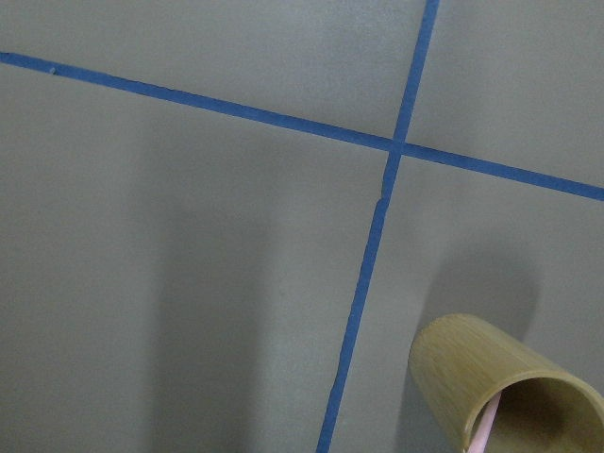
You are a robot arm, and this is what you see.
At what distance from the camera does point [490, 322] appear, in meters?

0.355 m

What depth does the camera see point [569, 26] at, in meters?

0.344 m

how far away is point [264, 329] from the camera in this shot
(in meters)

0.360 m

what depth is point [119, 47] at
(in meters)

0.353 m

